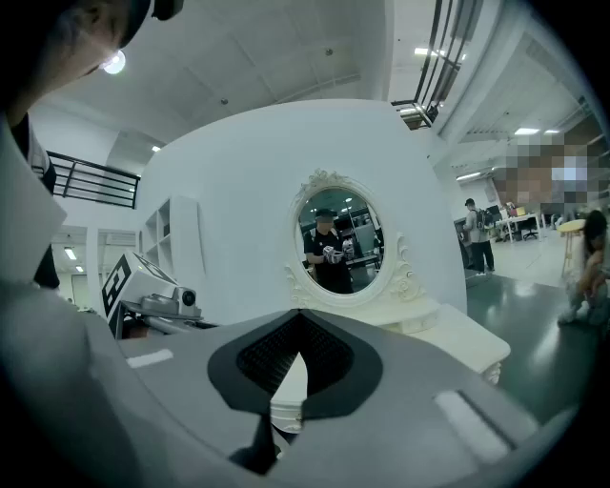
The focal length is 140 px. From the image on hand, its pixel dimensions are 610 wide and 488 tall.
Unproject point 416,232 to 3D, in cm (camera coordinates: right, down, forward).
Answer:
(53.1, -3.9, 57.3)

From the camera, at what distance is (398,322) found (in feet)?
1.604

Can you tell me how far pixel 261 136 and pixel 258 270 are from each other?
947mm

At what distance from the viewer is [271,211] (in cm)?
84.0

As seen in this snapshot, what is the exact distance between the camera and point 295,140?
80.2 cm

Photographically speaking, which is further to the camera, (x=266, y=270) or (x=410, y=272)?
(x=266, y=270)

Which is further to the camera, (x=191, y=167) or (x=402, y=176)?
(x=191, y=167)

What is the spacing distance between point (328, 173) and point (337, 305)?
2.153 ft

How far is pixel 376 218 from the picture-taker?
661 mm

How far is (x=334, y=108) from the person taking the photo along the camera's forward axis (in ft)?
2.456

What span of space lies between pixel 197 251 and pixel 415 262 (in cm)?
147.0

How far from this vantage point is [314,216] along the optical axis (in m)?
0.758

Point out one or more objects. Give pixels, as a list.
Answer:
- oval mirror (336, 251)

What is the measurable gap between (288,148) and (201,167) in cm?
93.9

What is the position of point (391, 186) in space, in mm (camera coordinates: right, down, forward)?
(431, -266, 621)

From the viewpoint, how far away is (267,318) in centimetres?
9.1

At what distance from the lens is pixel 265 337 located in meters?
0.068
